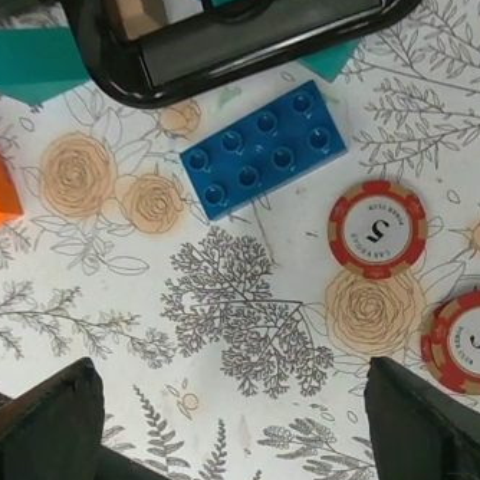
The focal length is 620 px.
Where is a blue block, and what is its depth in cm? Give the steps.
Pixel: (263, 150)
Edges: (193, 186), (331, 115)
Size in pixels = sqrt((331 - 193)^2 + (186 - 115)^2) = 155 px
Physical size: about 6.3 cm
Distance = focal length * physical size / size in pixels = 620 * 6.3 / 155 = 25.2 cm
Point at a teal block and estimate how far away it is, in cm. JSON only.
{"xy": [28, 62], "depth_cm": 26.6}
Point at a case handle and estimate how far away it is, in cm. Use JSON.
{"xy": [256, 17], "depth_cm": 22.1}
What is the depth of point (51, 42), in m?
0.272
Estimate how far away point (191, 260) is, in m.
0.276
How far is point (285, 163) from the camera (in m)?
0.250
